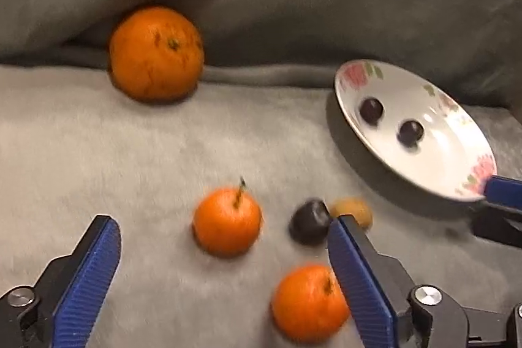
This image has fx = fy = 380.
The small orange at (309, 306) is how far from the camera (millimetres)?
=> about 161 millimetres
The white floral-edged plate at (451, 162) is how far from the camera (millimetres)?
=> about 311 millimetres
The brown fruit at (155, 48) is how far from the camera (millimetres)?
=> about 254 millimetres
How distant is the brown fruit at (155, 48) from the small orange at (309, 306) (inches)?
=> about 7 inches
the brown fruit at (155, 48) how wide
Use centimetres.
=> about 7 centimetres
